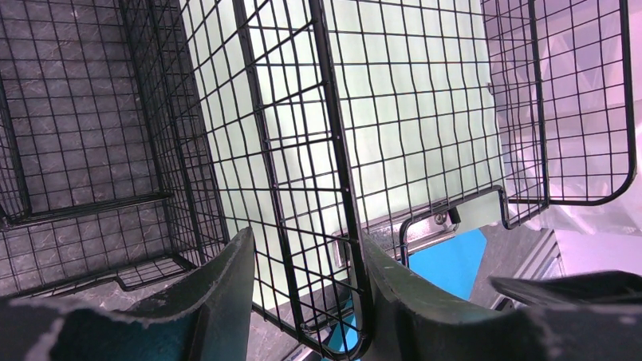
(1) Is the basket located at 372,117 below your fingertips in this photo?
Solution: no
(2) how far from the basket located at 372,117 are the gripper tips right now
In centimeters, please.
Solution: roughly 10.1 centimeters
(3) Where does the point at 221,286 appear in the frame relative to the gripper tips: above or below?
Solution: below
